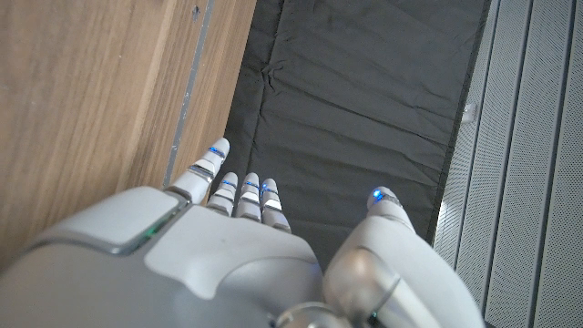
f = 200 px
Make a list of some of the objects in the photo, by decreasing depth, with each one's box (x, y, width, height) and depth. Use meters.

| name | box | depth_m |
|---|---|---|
| perforated metal panel | [434, 0, 65, 268] | 1.398 |
| perforated metal panel | [456, 0, 75, 309] | 1.231 |
| black fabric sheet | [221, 0, 266, 268] | 0.680 |

